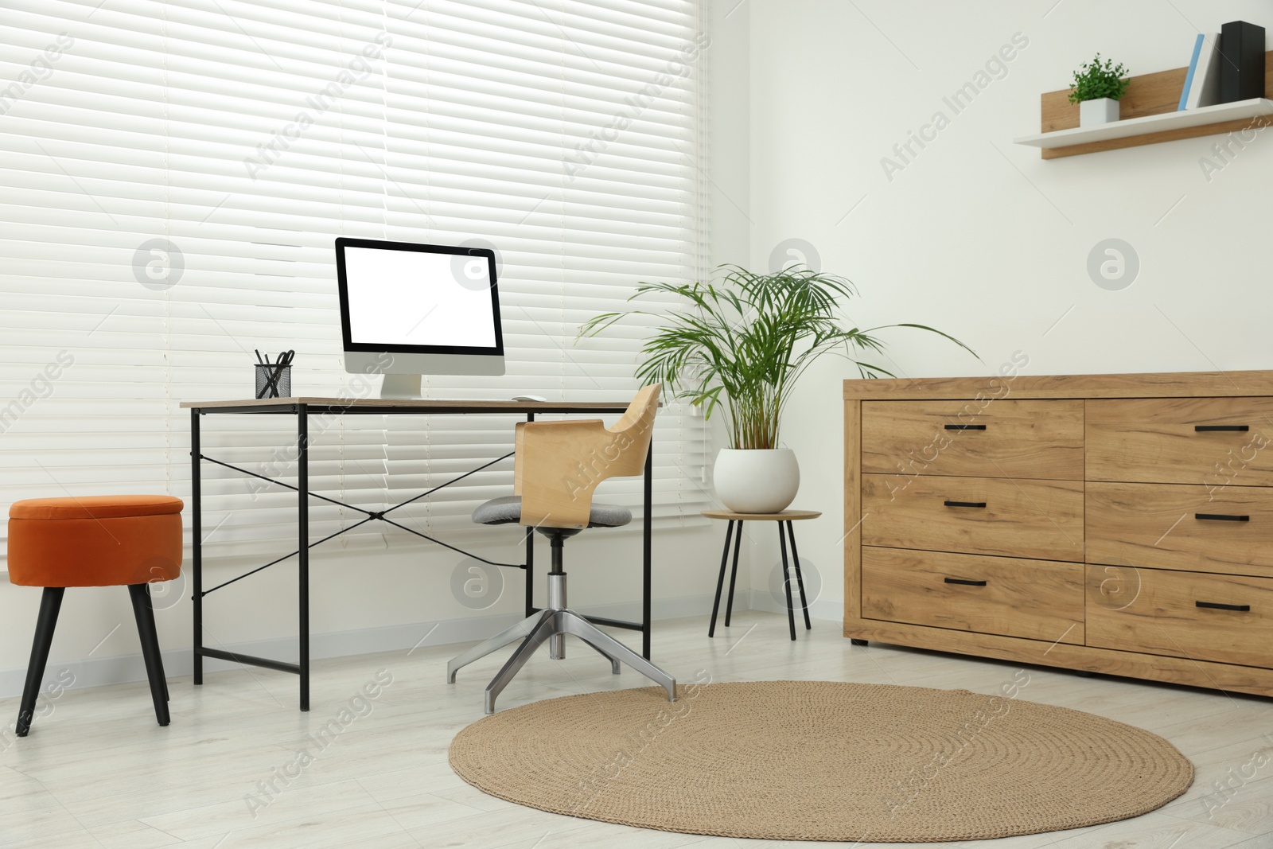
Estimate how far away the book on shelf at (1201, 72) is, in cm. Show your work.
Endpoints: (1200, 33), (1197, 107)
Physical size ≈ 21.6 cm
Apparent size = √((1200 - 1197)² + (107 - 33)²) = 74 px
Focal length ≈ 1120 px
Depth = focal length × physical size / apparent size = 1120 × 21.6 / 74 = 326.9 cm
